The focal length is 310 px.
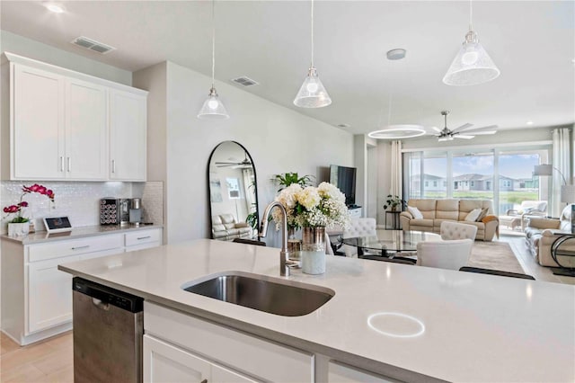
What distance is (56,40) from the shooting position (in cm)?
316

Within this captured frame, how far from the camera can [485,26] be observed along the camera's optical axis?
2.89 m

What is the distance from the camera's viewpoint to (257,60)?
3.66 m

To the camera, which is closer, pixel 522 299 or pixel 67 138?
pixel 522 299

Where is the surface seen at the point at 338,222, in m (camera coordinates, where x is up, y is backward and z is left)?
(-0.16, -1.60, -0.26)

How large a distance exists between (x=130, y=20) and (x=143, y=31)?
0.63ft

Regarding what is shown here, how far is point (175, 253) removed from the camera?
2.14 meters

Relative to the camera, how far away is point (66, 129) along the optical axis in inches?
124

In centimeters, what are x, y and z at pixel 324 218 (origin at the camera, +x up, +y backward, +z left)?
(-13, -155, -18)

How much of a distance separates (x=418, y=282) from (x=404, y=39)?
2604 millimetres

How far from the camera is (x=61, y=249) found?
288cm

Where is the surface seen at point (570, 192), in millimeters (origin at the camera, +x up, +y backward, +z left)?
(-24, -5633, -5061)

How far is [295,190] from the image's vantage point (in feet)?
5.25

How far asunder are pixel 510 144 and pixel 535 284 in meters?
8.48

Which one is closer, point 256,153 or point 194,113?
point 194,113

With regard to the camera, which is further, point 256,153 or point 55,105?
point 256,153

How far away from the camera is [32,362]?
247 cm

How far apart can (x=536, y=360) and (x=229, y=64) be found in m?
3.79

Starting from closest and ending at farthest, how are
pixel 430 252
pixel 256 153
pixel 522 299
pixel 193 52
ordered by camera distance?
pixel 522 299 → pixel 430 252 → pixel 193 52 → pixel 256 153

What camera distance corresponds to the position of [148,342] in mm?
1394

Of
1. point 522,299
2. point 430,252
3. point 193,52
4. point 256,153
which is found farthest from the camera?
point 256,153

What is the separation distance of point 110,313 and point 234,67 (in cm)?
317

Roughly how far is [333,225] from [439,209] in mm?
7836
